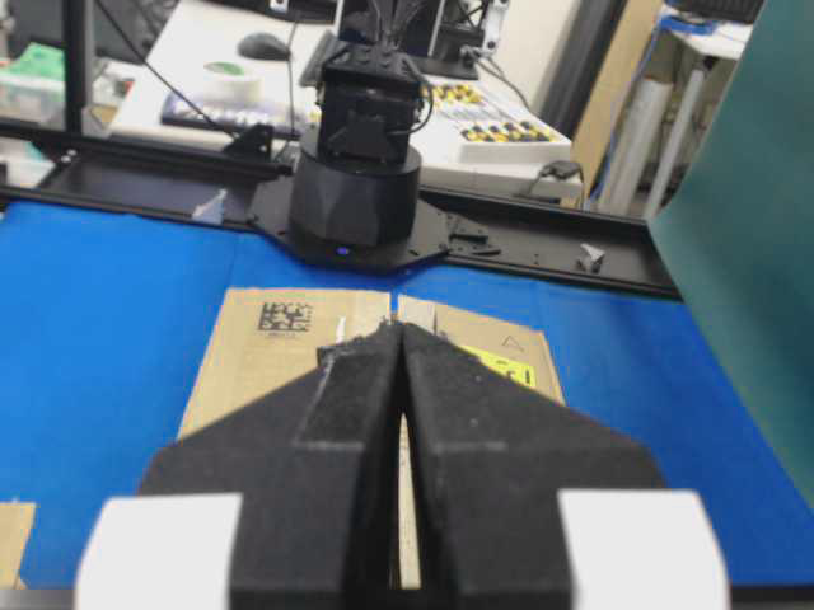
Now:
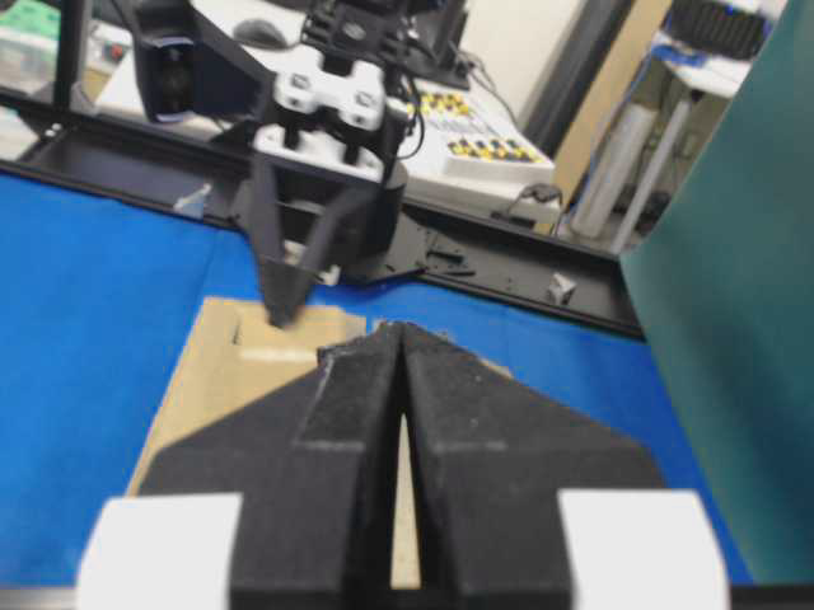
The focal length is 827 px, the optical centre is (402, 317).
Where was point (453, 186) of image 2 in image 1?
[471, 171]
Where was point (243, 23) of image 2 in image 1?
[246, 39]
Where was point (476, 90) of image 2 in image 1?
[485, 78]
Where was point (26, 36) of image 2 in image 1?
[39, 80]
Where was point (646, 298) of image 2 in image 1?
[679, 257]
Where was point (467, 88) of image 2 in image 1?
[476, 77]
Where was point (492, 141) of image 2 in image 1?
[506, 125]
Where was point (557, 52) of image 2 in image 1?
[564, 36]
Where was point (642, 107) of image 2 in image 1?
[656, 81]
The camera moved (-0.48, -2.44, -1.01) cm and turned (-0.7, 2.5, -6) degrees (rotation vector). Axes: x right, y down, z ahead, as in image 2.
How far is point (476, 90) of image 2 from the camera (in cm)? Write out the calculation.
Same point in image 1: (485, 78)
Lens distortion: small
With the camera's turn undone = (485, 78) rotated by (0.7, -2.5, 6) degrees = (474, 76)
Parallax in y = 76 - 90 = -14 px
Pixels from centre = 76 - 317 = -241 px
Depth = (focal length * move down - pixels from centre * move ahead) / parallax = (827 * (-2.44) - (-241) * (-1.01)) / (-14) = (-2017.88 - 243.41) / (-14) = -2261.29 / (-14) = 161.5 cm
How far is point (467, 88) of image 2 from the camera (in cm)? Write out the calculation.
Same point in image 1: (476, 77)
Lens distortion: small
With the camera's turn undone = (476, 77) rotated by (0.7, -2.5, 6) degrees = (465, 74)
Parallax in y = 74 - 88 = -14 px
Pixels from centre = 74 - 317 = -243 px
Depth = (focal length * move down - pixels from centre * move ahead) / parallax = (827 * (-2.44) - (-243) * (-1.01)) / (-14) = (-2017.88 - 245.43) / (-14) = -2263.31 / (-14) = 161.7 cm
